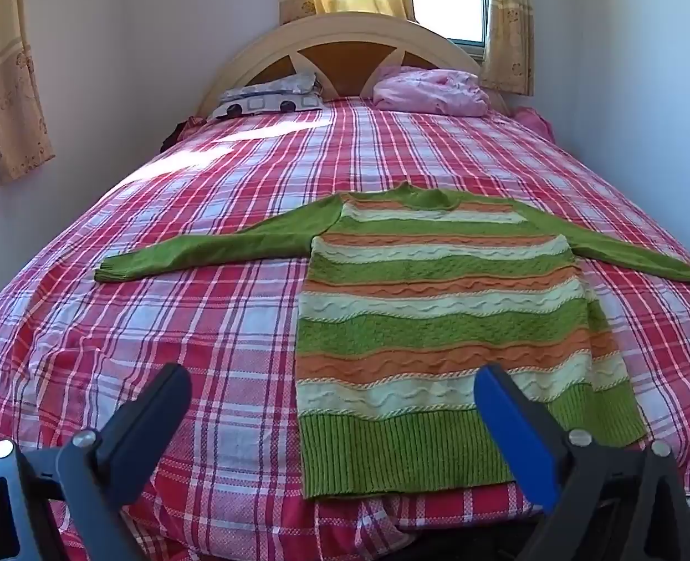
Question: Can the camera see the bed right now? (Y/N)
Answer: Y.

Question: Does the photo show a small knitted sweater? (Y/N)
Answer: Y.

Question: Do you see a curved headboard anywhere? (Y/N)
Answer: Y.

